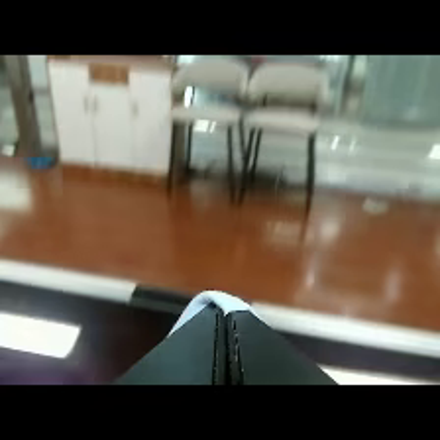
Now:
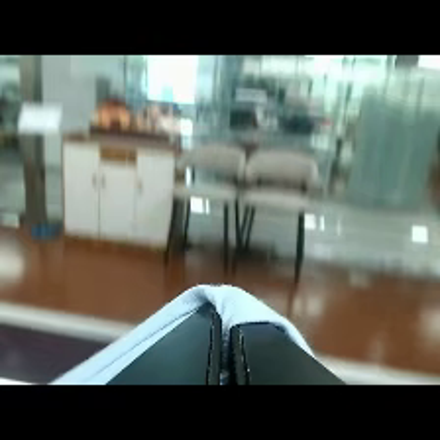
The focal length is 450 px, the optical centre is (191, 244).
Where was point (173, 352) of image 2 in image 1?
on the gripper
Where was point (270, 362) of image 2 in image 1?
on the gripper
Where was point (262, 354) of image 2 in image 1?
on the gripper
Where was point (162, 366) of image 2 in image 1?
on the gripper
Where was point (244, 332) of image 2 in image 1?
on the gripper
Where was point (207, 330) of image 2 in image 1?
on the gripper
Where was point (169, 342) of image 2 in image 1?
on the gripper
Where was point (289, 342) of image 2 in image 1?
on the gripper
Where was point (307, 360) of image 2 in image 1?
on the gripper
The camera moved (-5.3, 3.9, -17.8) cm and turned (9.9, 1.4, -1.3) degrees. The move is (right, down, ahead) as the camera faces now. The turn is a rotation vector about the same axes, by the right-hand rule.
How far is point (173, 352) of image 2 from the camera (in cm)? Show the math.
Match in image 1: it moves with the camera, so can't triangulate
Depth by eye: about 11.7 cm
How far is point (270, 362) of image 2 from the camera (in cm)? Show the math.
Match in image 1: it moves with the camera, so can't triangulate
Depth by eye: about 11.2 cm
